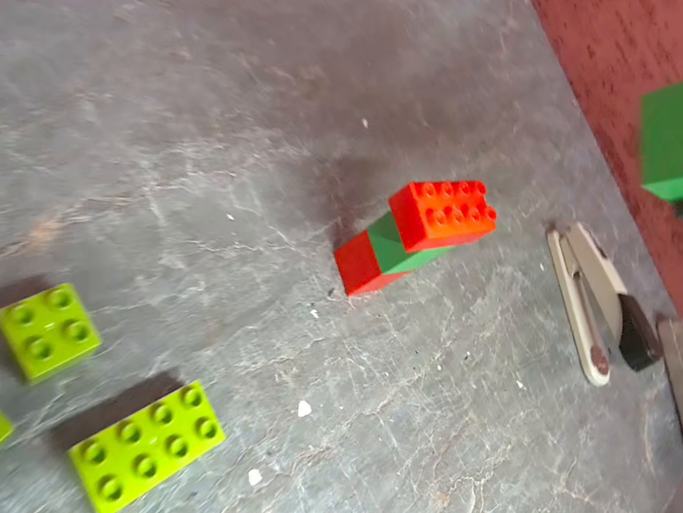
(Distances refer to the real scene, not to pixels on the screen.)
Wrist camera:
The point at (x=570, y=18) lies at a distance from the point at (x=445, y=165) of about 0.464 m.
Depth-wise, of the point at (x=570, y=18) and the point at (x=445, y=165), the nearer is the point at (x=445, y=165).
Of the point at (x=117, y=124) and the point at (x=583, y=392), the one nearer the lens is the point at (x=117, y=124).
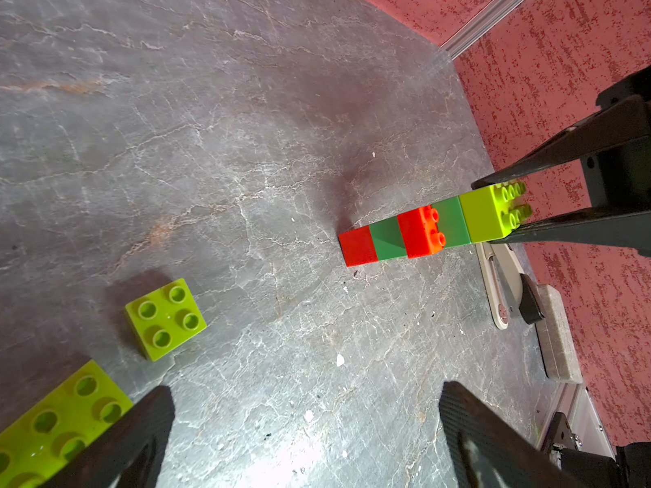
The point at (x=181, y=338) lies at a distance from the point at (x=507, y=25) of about 0.871 m.
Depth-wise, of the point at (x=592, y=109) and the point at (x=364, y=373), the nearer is the point at (x=364, y=373).
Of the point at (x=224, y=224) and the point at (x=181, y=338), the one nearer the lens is the point at (x=181, y=338).
